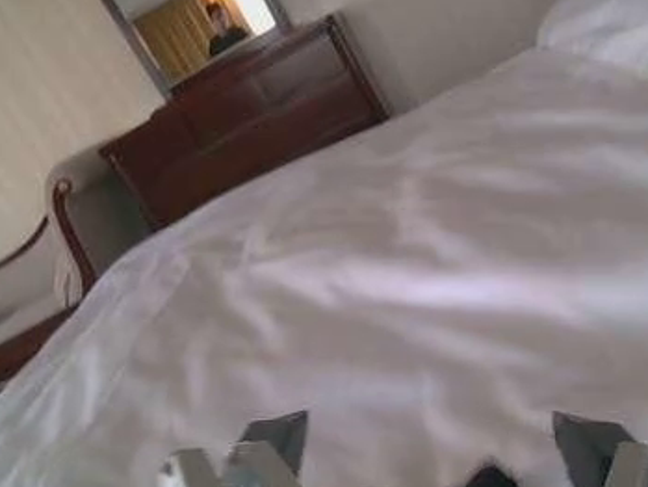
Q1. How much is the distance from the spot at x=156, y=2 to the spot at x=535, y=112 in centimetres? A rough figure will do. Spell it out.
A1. two hundred eighty-eight centimetres

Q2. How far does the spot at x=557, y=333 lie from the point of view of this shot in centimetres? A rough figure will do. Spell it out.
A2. forty-seven centimetres

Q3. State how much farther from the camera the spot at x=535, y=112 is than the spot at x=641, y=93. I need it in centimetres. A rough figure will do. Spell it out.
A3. fourteen centimetres

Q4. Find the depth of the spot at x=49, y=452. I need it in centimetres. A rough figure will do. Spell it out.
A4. seventy-seven centimetres

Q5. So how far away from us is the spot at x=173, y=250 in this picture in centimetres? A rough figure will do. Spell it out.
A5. one hundred forty-five centimetres

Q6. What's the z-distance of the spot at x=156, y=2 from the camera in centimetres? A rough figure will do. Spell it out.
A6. three hundred forty-five centimetres

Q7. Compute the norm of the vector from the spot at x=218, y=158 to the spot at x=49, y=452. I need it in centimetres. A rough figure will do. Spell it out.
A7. two hundred fifty centimetres

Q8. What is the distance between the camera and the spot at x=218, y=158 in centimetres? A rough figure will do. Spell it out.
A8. three hundred twenty centimetres

